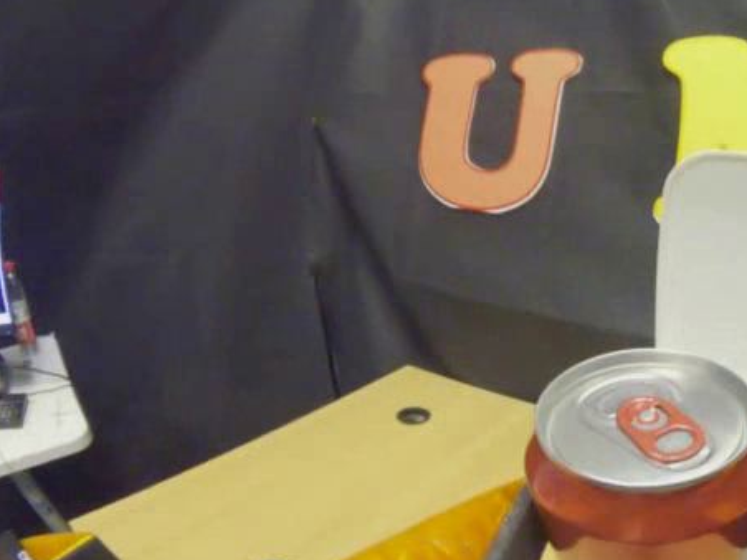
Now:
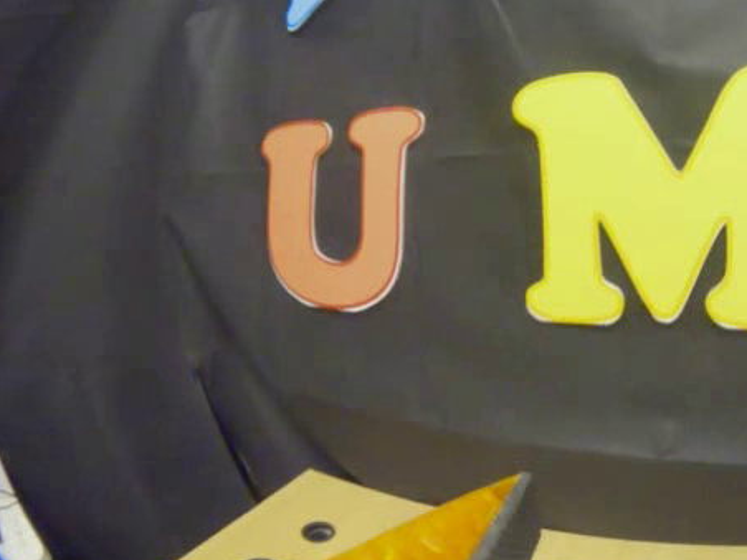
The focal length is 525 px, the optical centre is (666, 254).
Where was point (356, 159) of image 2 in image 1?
[516, 87]
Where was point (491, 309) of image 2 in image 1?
[620, 218]
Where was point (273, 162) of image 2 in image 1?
[433, 85]
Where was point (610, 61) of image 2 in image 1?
[743, 30]
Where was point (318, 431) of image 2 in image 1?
[426, 322]
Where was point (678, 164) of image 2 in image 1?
out of view
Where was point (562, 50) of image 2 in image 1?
[705, 18]
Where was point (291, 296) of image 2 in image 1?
[435, 198]
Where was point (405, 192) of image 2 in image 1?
[559, 117]
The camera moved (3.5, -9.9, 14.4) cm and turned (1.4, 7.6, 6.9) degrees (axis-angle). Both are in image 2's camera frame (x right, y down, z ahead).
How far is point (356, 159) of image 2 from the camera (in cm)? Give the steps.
In image 1: (516, 87)
Lens distortion: too large to triangulate
Depth ~ 59.1 cm
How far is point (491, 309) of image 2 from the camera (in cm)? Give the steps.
In image 1: (620, 218)
Lens distortion: too large to triangulate
Depth ~ 58.1 cm
